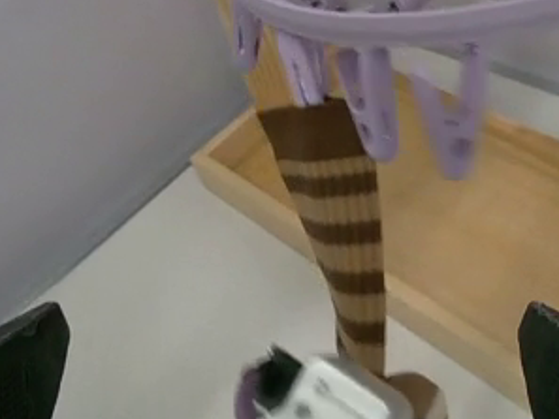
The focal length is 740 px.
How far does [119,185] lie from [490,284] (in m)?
0.49

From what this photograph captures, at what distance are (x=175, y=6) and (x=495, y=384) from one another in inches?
22.58

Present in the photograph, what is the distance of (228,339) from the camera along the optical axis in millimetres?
736

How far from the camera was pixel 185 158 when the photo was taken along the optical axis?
940 millimetres

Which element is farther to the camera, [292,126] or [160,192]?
[160,192]

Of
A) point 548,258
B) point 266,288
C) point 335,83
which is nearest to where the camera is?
point 335,83

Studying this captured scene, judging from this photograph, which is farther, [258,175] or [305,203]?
[258,175]

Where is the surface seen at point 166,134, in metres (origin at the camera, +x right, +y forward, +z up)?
(-0.146, 0.970, 0.098)

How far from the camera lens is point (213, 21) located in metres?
0.95

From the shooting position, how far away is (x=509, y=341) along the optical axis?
25.43 inches

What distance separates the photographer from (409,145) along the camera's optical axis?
833 mm

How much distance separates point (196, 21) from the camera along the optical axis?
0.93m

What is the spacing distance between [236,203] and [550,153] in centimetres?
34.3

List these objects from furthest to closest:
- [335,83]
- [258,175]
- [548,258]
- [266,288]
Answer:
[258,175]
[266,288]
[548,258]
[335,83]

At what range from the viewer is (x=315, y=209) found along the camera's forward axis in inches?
15.56

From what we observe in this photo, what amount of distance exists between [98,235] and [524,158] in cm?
50.0

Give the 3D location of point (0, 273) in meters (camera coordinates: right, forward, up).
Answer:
(-0.331, 0.889, -0.076)

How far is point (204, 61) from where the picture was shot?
0.96 meters

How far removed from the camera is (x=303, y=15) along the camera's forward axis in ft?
1.16

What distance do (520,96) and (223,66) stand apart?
38.5 centimetres

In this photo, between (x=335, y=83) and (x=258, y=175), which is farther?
(x=258, y=175)

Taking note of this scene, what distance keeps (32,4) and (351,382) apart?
63.8 cm

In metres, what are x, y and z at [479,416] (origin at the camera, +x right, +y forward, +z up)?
(0.169, 0.614, -0.175)
